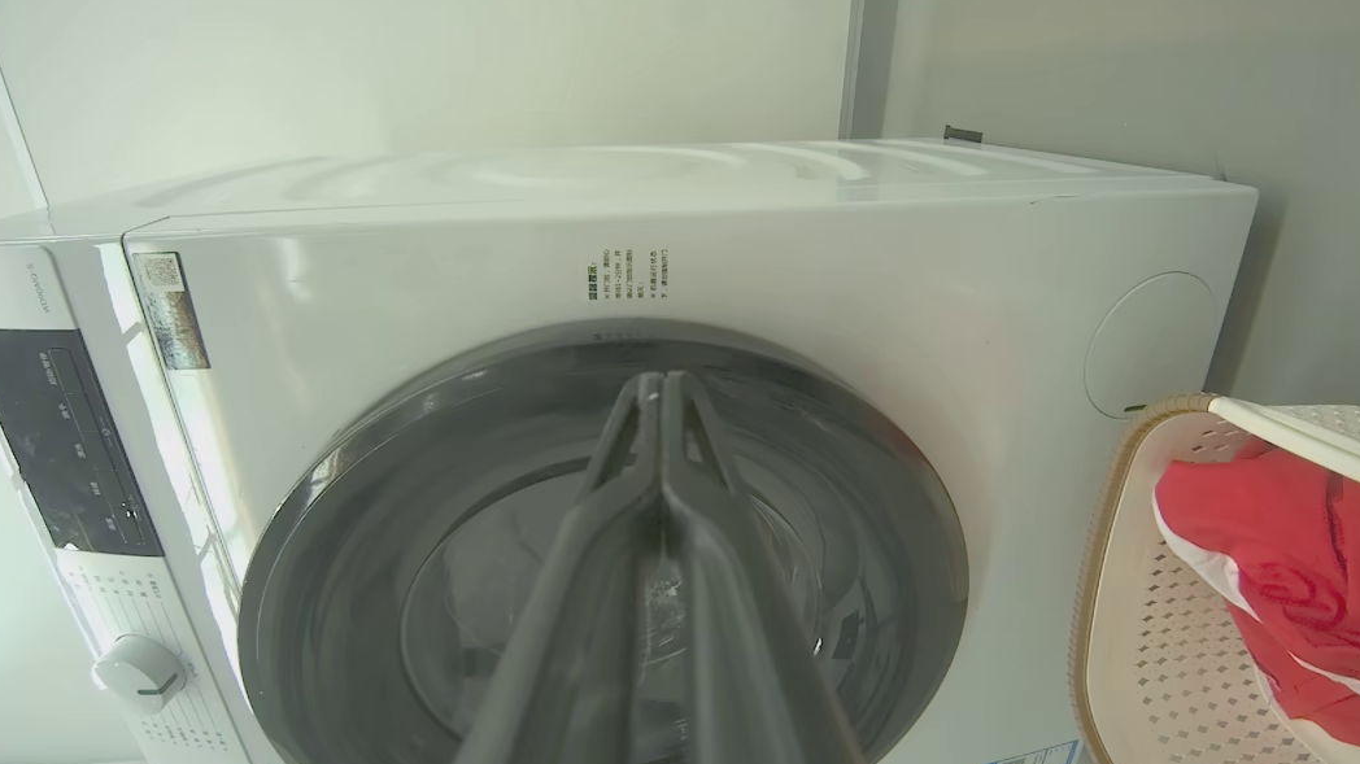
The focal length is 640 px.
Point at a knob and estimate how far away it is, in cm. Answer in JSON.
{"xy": [138, 676], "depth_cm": 46.4}
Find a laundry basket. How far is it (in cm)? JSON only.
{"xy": [1112, 638], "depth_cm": 46.1}
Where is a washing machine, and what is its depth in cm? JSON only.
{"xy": [692, 236], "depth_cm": 38.9}
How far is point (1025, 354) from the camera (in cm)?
44.9
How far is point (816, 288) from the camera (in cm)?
41.0
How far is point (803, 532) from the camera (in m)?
0.460
